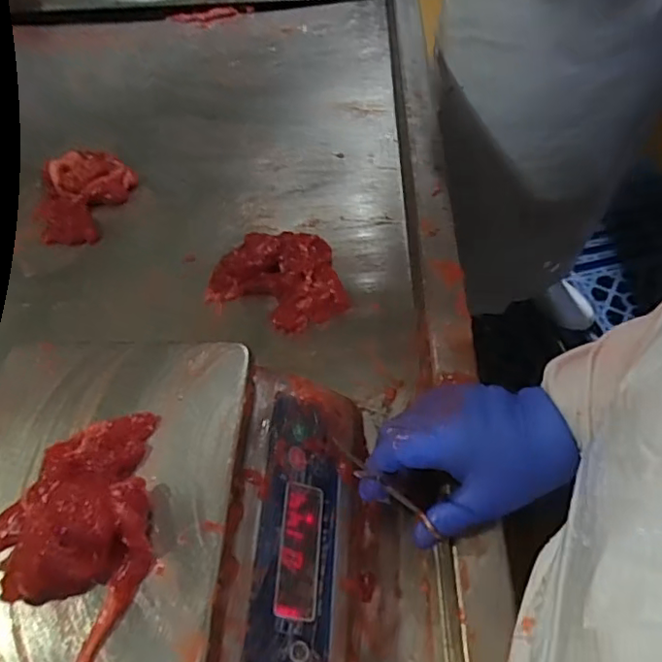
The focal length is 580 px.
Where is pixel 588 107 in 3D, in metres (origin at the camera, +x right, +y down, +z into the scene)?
(0.340, -0.295, 0.771)

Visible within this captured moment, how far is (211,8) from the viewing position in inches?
36.79

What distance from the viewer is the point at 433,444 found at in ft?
1.32

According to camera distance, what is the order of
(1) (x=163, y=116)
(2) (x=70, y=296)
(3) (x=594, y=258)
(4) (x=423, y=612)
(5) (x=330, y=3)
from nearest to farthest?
1. (4) (x=423, y=612)
2. (2) (x=70, y=296)
3. (1) (x=163, y=116)
4. (5) (x=330, y=3)
5. (3) (x=594, y=258)

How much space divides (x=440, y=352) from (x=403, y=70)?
0.41m

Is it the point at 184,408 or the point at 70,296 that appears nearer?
the point at 184,408

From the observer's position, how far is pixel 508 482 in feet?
1.33

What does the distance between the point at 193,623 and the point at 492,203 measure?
74.8cm

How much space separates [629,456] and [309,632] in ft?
0.80

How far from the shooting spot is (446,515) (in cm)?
40.7

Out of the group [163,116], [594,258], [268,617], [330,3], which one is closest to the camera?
[268,617]

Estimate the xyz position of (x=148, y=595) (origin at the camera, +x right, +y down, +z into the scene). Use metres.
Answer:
(-0.102, 0.149, 0.328)

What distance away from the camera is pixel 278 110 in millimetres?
766

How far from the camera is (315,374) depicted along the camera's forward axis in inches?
21.28

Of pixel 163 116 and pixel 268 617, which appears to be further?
pixel 163 116

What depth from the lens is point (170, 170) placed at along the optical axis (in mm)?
721

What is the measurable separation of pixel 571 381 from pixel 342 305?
236mm

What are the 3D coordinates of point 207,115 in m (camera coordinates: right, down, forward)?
(-0.161, -0.280, 0.761)

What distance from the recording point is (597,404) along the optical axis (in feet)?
1.31

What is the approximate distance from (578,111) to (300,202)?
1.319ft

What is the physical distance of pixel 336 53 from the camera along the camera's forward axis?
823 mm

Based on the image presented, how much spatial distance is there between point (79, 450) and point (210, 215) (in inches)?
15.02
